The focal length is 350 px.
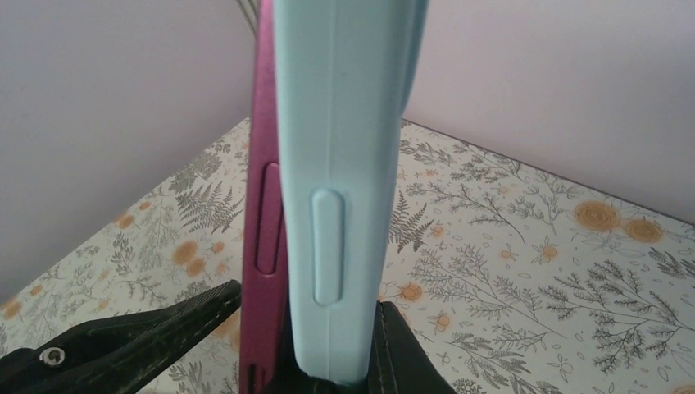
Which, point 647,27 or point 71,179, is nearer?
point 647,27

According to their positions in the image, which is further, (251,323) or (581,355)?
(581,355)

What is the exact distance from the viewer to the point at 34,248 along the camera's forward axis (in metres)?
0.610

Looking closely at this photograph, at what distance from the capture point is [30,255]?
0.612 m

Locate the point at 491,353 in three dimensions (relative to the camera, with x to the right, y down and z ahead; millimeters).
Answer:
(128, 138, 316)

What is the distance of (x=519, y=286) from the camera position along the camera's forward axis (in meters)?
0.346

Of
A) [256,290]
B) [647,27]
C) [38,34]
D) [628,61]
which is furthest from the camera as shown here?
[38,34]

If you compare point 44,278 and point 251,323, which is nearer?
point 251,323

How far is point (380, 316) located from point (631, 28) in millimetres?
316

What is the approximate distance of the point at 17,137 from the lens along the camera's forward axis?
534mm

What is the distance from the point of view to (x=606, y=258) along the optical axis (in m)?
0.337

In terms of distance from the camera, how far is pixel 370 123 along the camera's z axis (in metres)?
0.042

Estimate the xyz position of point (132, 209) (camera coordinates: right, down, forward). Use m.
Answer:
(-0.389, 0.017, 0.627)

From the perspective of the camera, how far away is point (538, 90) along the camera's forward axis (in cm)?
35.7

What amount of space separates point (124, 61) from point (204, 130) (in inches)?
7.15

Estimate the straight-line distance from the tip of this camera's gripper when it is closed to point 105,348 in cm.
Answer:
8.5

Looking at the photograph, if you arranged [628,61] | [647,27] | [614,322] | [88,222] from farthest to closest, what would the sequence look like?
[88,222], [614,322], [628,61], [647,27]

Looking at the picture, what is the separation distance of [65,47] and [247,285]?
668mm

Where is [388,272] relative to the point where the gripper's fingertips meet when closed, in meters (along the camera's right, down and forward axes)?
(0.043, 0.047, 0.303)

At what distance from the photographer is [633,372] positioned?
27.7 cm

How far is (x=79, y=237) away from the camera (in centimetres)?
64.9

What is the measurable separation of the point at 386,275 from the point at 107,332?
0.310 m

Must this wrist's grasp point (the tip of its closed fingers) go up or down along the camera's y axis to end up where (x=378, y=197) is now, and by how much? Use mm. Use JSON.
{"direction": "up", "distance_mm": 34}

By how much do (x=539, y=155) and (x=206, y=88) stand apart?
598 mm

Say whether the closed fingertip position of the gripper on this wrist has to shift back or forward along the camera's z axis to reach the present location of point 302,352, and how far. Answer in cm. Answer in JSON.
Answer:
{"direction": "back", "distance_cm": 3.0}

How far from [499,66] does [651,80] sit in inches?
5.18

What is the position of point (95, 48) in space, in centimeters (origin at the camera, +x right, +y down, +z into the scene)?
(-40.0, -23.8, 54.9)
